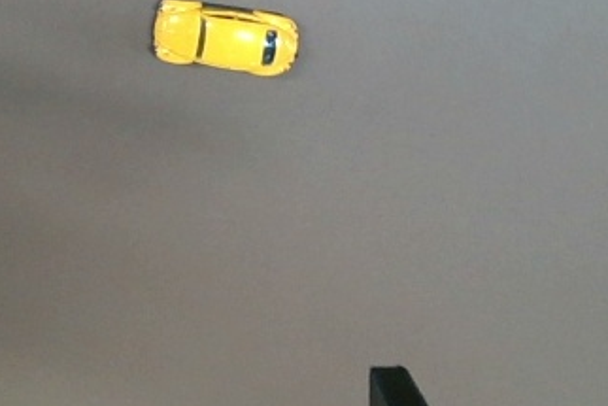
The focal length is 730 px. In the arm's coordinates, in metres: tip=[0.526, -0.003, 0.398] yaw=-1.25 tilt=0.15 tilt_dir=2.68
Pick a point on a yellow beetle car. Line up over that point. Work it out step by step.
Yellow beetle car: pixel (257, 42)
Going straight down, the gripper lands at: (242, 71)
Error right in the image ≈ 0.013 m
Error up in the image ≈ 0.028 m
Image right, in the arm's axes = (cos(yaw), sin(yaw)) = (cos(-1.25), sin(-1.25)) = (0.315, -0.949)
Image up, in the arm's axes = (-sin(yaw), cos(yaw)) = (0.949, 0.315)
Move = error right × image right + error up × image up = 0.013 × (0.315, -0.949) + 0.028 × (0.949, 0.315) = (0.031, -0.004) m
Target = tip + move = (0.526, -0.003) + (0.031, -0.004) = (0.557, -0.007) m
Distance to move = √(0.031² + (-0.004)²) = 0.031 m
Lined up already (within 0.02 m)? 0.031 ≥ 0.02, so no
